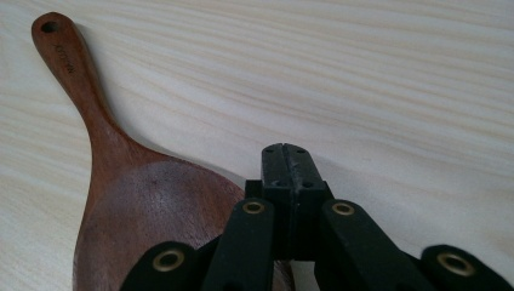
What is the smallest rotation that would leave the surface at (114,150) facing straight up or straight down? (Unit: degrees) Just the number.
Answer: 3
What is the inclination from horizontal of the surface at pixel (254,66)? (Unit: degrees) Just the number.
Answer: 0
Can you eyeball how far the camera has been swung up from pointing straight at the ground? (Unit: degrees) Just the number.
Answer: 23
